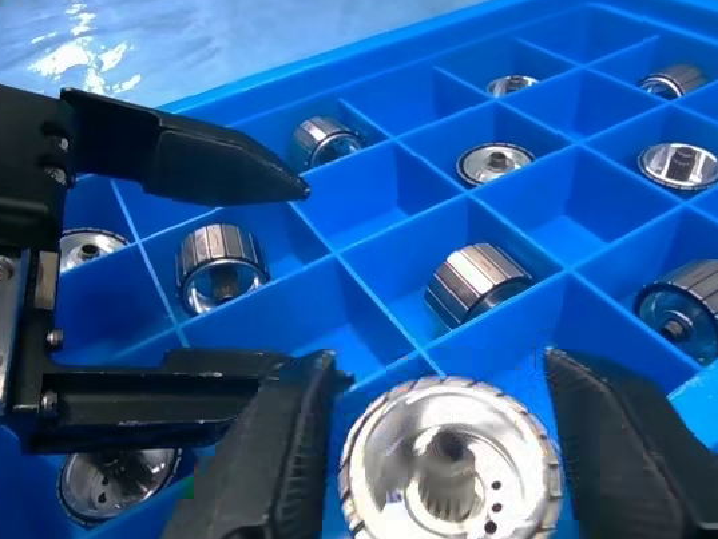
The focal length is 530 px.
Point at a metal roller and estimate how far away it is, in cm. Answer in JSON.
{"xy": [449, 479], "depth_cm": 10.7}
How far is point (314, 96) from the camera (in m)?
0.249
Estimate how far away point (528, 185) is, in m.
0.217
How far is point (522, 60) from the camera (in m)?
0.285
